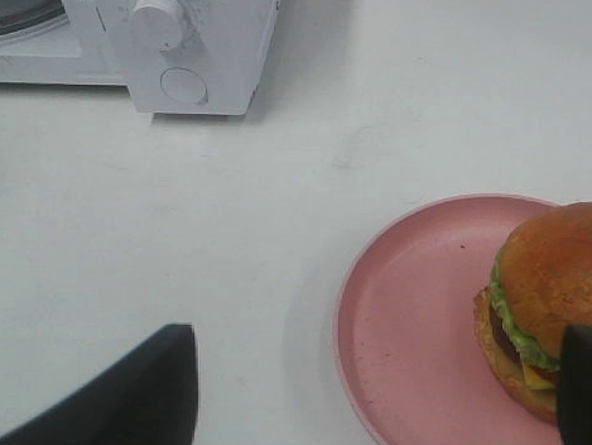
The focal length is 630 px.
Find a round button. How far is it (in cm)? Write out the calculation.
Location: (182, 85)
Opposite edges: (162, 86), (206, 86)
Size in the image = 206 - 162 = 44 px
Physical size ≈ 3.5 cm
Distance from the camera = focal length × physical size / size in the image = 630 × 3.5 / 44 = 50.1 cm
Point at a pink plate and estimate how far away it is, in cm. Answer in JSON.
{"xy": [426, 395], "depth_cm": 37.2}
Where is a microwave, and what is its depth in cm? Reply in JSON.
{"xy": [159, 12], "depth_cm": 43.8}
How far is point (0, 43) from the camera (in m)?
0.54
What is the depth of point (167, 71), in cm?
49.5
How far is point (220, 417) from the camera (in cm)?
36.9
